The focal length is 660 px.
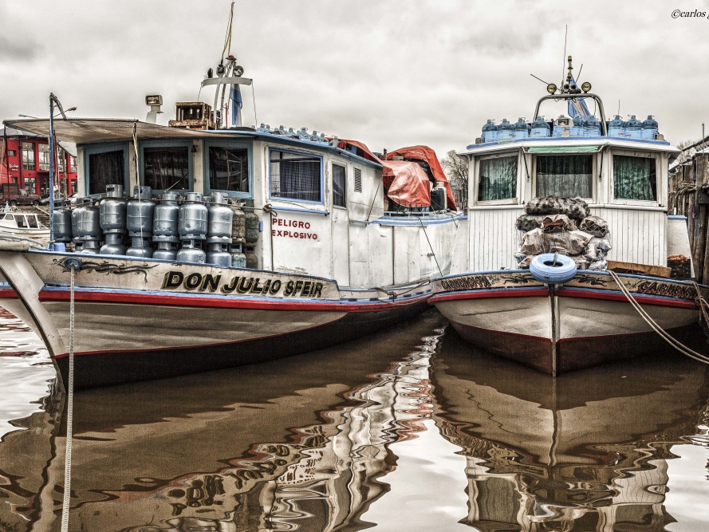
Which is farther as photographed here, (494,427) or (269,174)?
(269,174)

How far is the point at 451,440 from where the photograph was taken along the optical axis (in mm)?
6588

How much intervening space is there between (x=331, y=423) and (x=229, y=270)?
2.55m

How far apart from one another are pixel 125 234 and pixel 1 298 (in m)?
1.81

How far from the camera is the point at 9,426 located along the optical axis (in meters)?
6.84

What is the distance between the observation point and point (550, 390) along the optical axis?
335 inches

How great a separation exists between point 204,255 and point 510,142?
5550 mm

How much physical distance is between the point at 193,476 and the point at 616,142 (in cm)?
836

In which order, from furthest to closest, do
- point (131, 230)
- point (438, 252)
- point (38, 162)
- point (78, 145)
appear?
point (38, 162)
point (438, 252)
point (78, 145)
point (131, 230)

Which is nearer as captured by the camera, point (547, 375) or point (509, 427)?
point (509, 427)

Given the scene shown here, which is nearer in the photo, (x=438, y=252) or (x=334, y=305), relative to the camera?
(x=334, y=305)

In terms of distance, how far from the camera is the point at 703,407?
7.66 m

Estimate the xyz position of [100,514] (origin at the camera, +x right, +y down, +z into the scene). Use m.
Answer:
(-1.87, 1.83, 4.86)

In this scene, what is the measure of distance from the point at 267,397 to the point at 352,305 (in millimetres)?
3116

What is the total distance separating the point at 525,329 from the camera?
30.2 feet

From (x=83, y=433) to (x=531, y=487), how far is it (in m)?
4.38

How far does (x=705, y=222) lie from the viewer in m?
14.4

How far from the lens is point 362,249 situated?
12.3m

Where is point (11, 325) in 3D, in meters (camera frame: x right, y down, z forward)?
(-6.99, 1.20, 13.53)

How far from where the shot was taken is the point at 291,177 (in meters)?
10.4

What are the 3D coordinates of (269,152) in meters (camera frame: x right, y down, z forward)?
(-1.29, -1.72, 9.98)

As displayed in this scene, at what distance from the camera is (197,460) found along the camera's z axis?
5981 mm

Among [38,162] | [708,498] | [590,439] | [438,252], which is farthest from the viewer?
[38,162]
